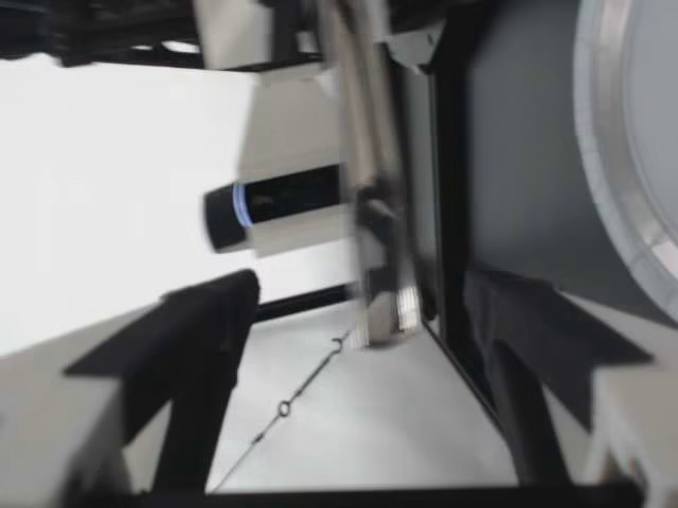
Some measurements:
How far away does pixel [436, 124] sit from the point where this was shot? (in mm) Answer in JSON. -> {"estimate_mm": 666}
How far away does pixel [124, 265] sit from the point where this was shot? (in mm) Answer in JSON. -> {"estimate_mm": 885}
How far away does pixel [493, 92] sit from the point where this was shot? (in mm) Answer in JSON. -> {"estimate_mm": 564}
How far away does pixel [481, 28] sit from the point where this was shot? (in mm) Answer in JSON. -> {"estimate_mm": 557}
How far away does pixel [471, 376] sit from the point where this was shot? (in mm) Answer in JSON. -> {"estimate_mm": 742}
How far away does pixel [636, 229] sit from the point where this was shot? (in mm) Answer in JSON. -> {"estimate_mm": 408}
